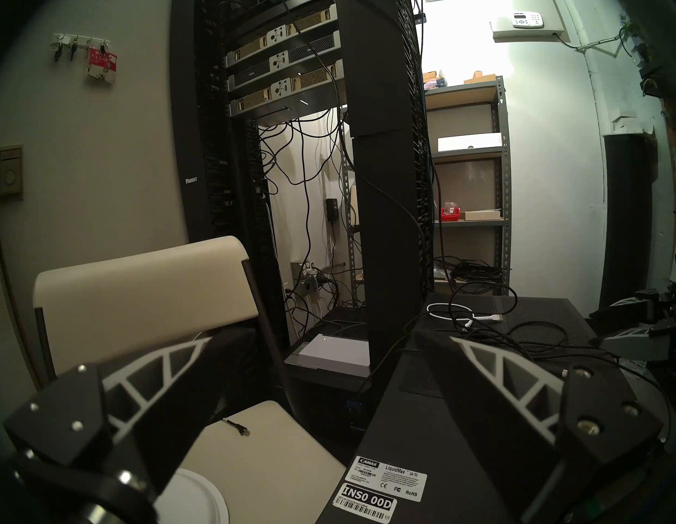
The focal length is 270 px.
1. Let me know the depth of the spot at pixel column 81, row 300. Answer in inches. Round it. Use a full sentence.
The estimated depth of the spot at pixel column 81, row 300 from the camera is 17 inches.
2. camera distance: the spot at pixel column 521, row 216 less than the spot at pixel column 410, row 167? Yes or no?
no
3. At what distance from the camera does the spot at pixel column 109, row 325 appear (inches)? Round it. Use a full sentence.
Measured from the camera, the spot at pixel column 109, row 325 is 18 inches away.
4. The spot at pixel column 457, row 364 — depth (inches)? Round it. Use a full sentence.
The spot at pixel column 457, row 364 lies at roughly 3 inches from the camera.
5. Report the depth value at the spot at pixel column 486, row 30. Answer in inches. Round it. Use a full sentence.
In this image, the depth of the spot at pixel column 486, row 30 is roughly 53 inches.
